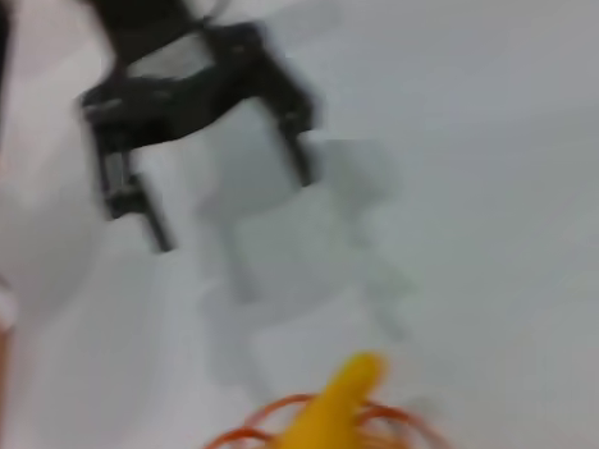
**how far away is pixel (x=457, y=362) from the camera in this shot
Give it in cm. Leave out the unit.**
36.0

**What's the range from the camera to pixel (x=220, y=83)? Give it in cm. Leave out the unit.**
33.4

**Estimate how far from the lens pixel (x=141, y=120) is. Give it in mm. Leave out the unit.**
331

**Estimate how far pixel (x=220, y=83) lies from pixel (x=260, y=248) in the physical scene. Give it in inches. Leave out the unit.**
4.8

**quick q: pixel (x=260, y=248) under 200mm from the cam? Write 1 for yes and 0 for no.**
0

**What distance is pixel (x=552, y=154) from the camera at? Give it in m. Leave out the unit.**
0.429

